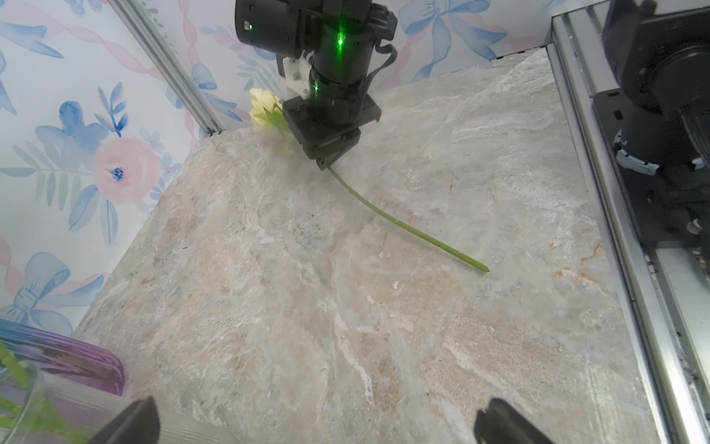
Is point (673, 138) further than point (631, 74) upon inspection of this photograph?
Yes

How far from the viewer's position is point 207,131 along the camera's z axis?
82.9 cm

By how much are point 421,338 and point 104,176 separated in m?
0.627

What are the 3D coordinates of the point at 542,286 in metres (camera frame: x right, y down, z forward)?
(0.164, 0.054, 0.321)

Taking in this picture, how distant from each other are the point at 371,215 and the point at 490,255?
0.482 ft

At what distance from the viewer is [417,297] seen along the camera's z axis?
1.151 ft

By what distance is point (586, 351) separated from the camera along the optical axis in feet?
0.923

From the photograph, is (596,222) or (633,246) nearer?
(633,246)

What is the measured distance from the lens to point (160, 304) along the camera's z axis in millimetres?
472

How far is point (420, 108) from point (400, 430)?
420 mm

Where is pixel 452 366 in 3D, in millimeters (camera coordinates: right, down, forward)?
(82, 117, 302)

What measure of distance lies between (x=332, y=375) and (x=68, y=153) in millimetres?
581

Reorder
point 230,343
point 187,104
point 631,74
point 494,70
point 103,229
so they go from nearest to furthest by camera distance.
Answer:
point 631,74, point 230,343, point 494,70, point 103,229, point 187,104

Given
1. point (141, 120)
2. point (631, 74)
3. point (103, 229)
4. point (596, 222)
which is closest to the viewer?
point (631, 74)

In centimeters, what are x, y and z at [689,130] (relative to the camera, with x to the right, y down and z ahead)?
(23.8, -6.1, 27.3)

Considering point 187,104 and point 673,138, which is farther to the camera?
point 187,104

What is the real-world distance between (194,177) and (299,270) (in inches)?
15.37

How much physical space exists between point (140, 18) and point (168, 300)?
554mm

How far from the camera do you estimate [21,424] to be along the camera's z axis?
0.497 ft

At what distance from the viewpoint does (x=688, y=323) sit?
0.276 meters

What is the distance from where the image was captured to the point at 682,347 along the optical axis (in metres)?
0.271

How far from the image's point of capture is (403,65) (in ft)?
2.155

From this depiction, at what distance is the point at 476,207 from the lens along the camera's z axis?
395mm
